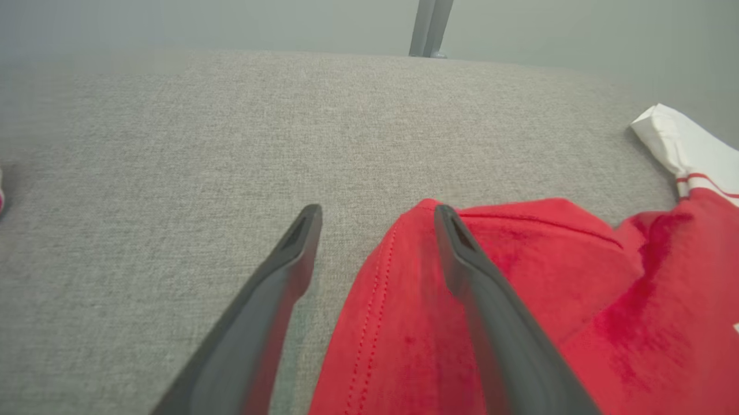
Query: what depth is point (268, 146) at
Measure in metres. No need to be exact. Digits only.
Result: 0.17
Query: What's the front-to-back distance from point (171, 265) to point (377, 67), relative to the camera, in metres? No need to be exact. Digits only.
Result: 0.13
Query: Guess how far point (250, 268) is from the lens. Measure in metres. No need to be exact. Digits only.
Result: 0.12
Query: Need depth of point (559, 168) from the camera. Measure in metres. No need to be exact. Digits only.
Result: 0.18
Query: please estimate depth for point (180, 142)
Measure in metres. No need to be exact. Digits only.
Result: 0.16
Query: I'd like the distance from the camera to point (280, 79). Measure in metres. No need to be exact. Digits only.
Result: 0.22
Query: Can you measure point (171, 265) to point (180, 142), in metres? No need to be exact. Digits only.
Result: 0.08
